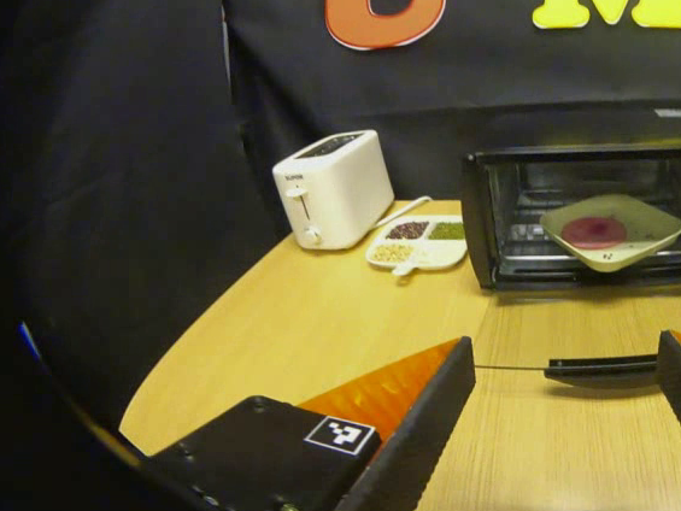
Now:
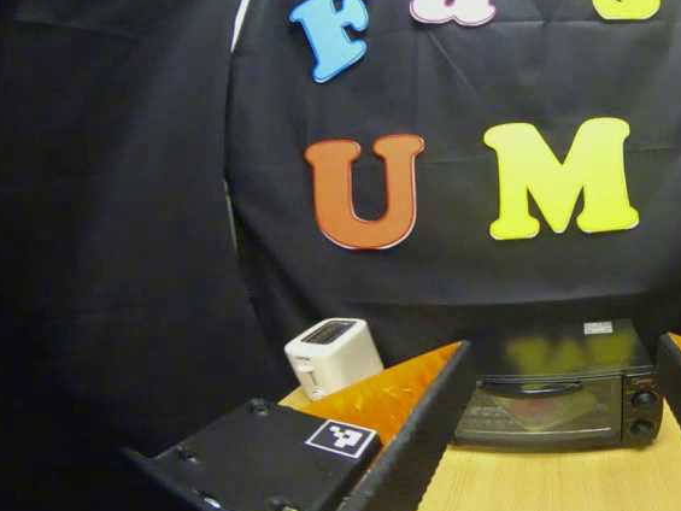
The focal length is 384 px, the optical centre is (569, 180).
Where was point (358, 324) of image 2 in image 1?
[366, 135]
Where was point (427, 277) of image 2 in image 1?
[453, 79]
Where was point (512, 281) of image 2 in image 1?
[555, 78]
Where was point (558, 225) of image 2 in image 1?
[611, 16]
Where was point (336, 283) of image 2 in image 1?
[343, 96]
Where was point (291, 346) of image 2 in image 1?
[280, 166]
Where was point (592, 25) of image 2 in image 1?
out of view
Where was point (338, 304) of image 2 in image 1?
[342, 120]
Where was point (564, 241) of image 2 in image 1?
[616, 36]
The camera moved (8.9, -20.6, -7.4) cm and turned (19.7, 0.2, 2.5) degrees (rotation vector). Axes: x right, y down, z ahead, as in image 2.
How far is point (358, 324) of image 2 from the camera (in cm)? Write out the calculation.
Same point in image 1: (366, 135)
Lens distortion: too large to triangulate
Estimated depth ≈ 66.1 cm
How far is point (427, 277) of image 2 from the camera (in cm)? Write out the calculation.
Same point in image 1: (453, 79)
Lens distortion: too large to triangulate
Estimated depth ≈ 78.0 cm
